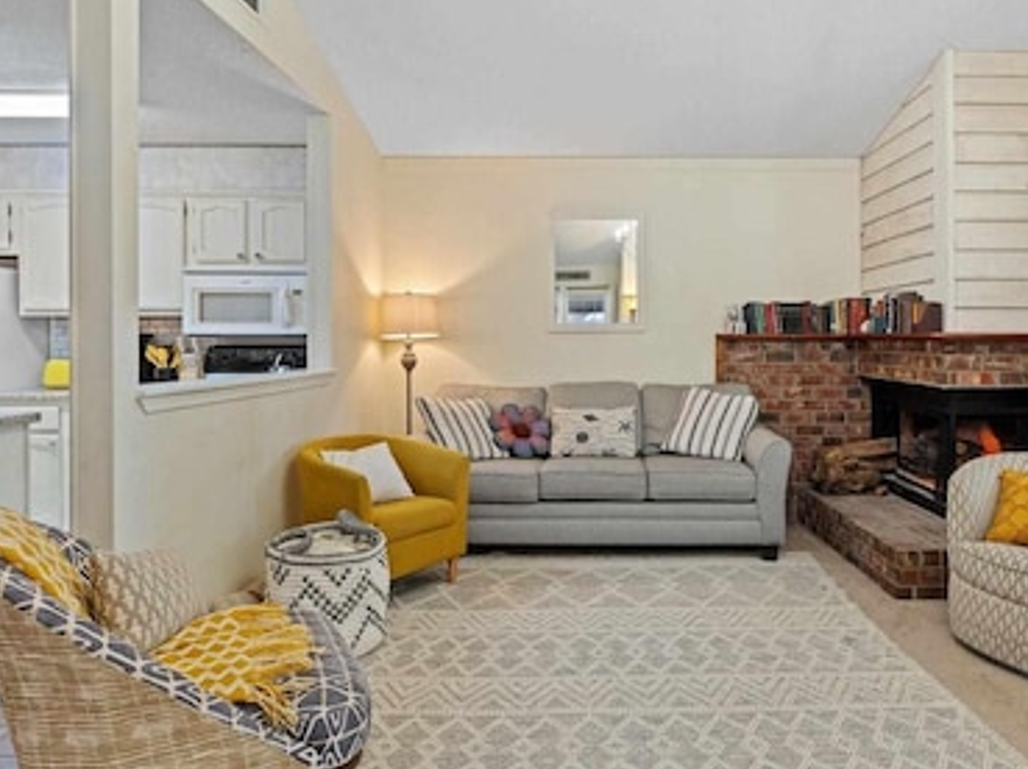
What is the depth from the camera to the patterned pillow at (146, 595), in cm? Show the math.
Opposite edges: (93, 606), (204, 606)
True size parallel to the image plane ≈ 29.7 cm
Size in pixels = 204 - 93 = 111 px
Focal length ≈ 780 px
Depth = focal length * true size / size in pixels = 780 * 29.7 / 111 = 208.7 cm
